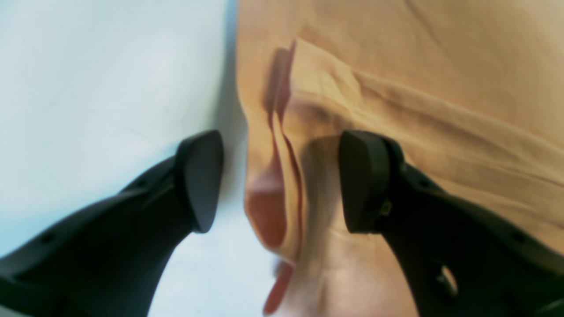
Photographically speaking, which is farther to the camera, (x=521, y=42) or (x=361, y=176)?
(x=521, y=42)

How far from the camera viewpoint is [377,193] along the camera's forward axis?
0.078 meters

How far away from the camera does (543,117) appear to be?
0.129 meters

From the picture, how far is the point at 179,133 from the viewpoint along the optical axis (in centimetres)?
12.1

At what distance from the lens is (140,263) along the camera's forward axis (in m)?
0.067

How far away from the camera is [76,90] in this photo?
0.369 ft

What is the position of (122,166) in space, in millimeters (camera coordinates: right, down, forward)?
(-81, 3, 117)

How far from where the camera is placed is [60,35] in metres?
0.110

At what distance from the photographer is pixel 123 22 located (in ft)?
0.371

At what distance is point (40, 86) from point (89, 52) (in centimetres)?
2.8

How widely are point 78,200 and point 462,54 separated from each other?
21.1cm

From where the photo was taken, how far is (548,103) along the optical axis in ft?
0.425

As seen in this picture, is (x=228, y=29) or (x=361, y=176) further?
(x=228, y=29)

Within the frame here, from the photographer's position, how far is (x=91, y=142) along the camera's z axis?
0.376ft

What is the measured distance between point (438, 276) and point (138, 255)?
0.280 feet

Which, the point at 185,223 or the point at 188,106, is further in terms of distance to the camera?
the point at 188,106

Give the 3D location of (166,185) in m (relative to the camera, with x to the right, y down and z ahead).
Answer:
(-0.037, 0.008, 0.075)

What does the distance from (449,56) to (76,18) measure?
188mm

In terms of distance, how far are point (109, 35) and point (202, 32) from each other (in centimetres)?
4.3

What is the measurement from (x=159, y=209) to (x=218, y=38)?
0.292 ft

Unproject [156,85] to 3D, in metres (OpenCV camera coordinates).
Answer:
(-0.064, -0.037, 0.118)
